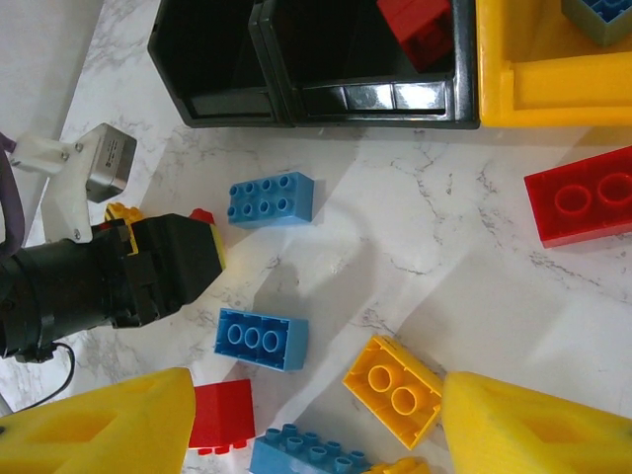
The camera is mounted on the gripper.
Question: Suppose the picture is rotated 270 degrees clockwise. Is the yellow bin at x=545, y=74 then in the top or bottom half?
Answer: Top

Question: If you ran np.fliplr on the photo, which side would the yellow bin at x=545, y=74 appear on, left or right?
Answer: Left

